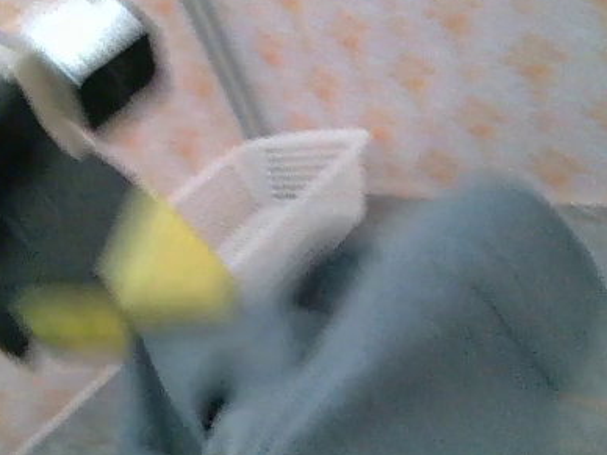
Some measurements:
[request] Give the depth of the point at column 560, row 46 relative to the camera.
[reply] approx. 23.6 in
[request] Please tell me the depth of the point at column 581, row 444 as seen from the camera.
[reply] approx. 17.3 in
[request] Do you think the point at column 415, row 441 or the point at column 319, row 94 is closer to the camera?
[reply] the point at column 415, row 441
[request] What's the depth of the point at column 27, row 177 in this frame?
[reply] approx. 7.3 in
[request] Which of these two is further from the camera: the point at column 182, row 116, the point at column 11, row 310?
[reply] the point at column 182, row 116
